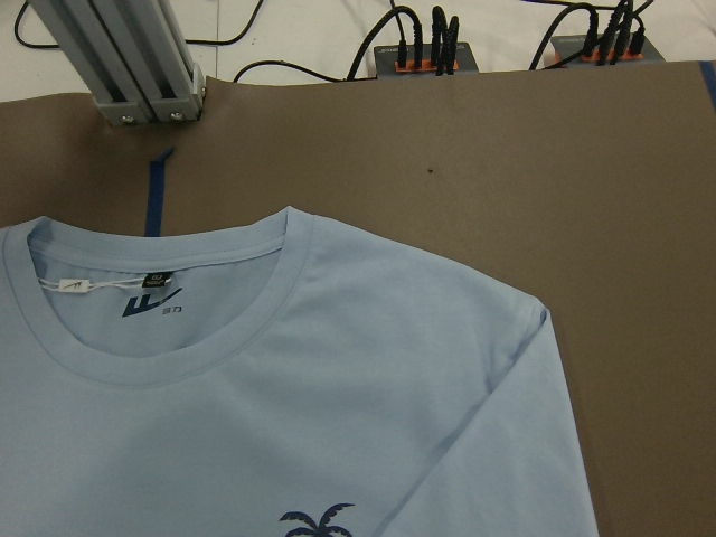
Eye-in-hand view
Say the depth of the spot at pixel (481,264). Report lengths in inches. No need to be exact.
I'd estimate 13in.
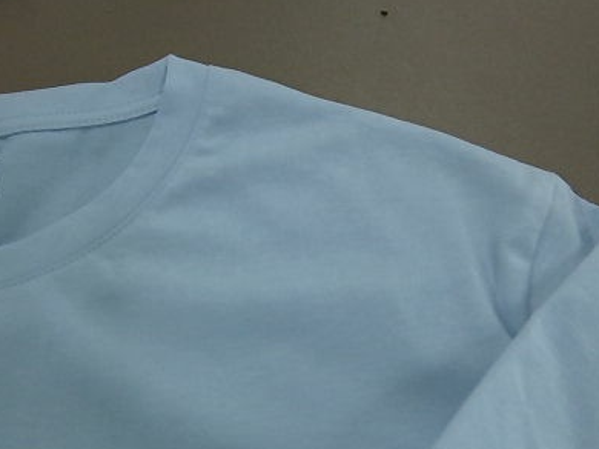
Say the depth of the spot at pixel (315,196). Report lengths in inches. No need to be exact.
I'd estimate 11in.
